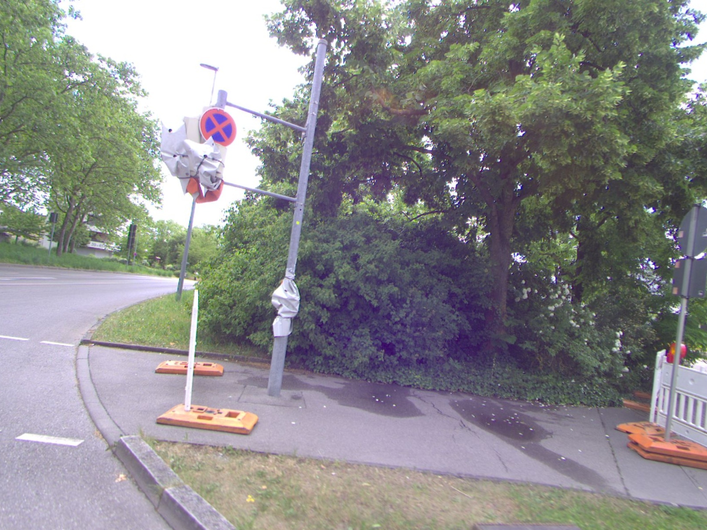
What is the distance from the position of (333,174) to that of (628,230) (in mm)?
6763

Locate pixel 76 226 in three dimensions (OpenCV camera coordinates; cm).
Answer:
(-2502, -336, 3955)

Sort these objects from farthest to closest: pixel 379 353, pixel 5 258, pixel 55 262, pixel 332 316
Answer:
pixel 55 262 > pixel 5 258 > pixel 332 316 > pixel 379 353

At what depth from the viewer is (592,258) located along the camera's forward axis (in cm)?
1084

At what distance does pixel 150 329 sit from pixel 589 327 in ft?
28.5

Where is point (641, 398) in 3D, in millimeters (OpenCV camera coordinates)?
(6324, 2813, 9482)

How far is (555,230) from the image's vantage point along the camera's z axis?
11.7 meters

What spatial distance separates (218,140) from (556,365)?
7.52 metres

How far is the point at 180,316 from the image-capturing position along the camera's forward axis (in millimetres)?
11220

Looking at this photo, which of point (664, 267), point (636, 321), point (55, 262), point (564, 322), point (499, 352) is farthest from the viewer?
point (55, 262)

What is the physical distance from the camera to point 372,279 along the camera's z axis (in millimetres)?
7504

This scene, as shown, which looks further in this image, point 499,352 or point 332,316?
point 499,352

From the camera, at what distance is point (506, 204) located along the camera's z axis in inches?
372

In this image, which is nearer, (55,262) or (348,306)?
(348,306)

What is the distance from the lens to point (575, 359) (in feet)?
31.3

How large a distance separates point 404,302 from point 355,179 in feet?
9.92

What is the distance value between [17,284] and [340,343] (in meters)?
13.1

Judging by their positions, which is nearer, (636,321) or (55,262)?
(636,321)

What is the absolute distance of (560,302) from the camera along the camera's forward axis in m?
8.88

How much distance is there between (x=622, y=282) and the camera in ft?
37.1

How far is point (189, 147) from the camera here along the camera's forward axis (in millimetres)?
4392

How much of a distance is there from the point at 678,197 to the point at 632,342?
299cm

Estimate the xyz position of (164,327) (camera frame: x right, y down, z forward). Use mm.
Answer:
(-3795, 1210, 8710)
